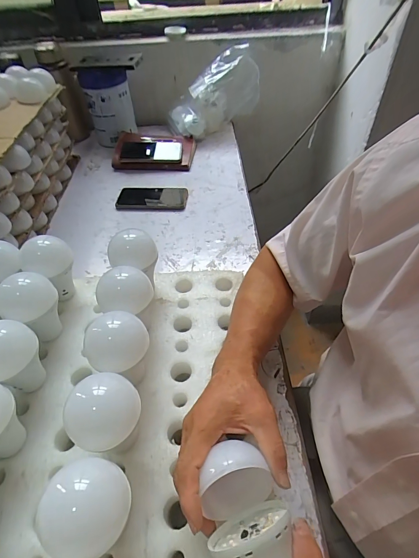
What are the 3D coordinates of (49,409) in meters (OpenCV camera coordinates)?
(-0.183, 0.150, 0.371)

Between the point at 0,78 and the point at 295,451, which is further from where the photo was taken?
the point at 0,78

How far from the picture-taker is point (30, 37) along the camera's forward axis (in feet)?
2.867

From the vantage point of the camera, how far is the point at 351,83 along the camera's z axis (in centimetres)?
77.9

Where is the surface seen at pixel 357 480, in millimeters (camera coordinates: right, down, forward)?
(137, 187, 300)

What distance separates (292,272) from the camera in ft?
1.322

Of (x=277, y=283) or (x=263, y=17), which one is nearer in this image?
(x=277, y=283)

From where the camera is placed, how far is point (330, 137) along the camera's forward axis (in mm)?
1150

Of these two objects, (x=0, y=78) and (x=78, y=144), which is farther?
(x=78, y=144)

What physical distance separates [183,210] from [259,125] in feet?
1.613

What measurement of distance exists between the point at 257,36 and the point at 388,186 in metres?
0.933

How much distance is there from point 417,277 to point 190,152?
2.540 ft

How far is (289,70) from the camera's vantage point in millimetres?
961

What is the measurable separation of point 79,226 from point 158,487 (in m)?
0.547

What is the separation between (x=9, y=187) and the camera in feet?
1.878

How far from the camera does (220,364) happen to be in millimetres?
347

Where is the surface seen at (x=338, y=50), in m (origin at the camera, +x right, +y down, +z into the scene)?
(0.382, -0.676, 0.956)

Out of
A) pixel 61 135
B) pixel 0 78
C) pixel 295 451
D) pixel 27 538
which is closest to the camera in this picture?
pixel 27 538

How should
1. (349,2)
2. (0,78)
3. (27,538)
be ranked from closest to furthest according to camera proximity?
(27,538)
(0,78)
(349,2)

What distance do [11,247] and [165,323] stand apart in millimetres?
238

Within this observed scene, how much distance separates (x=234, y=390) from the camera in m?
0.308

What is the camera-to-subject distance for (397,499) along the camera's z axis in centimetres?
26.5

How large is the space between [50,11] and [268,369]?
1.003 m
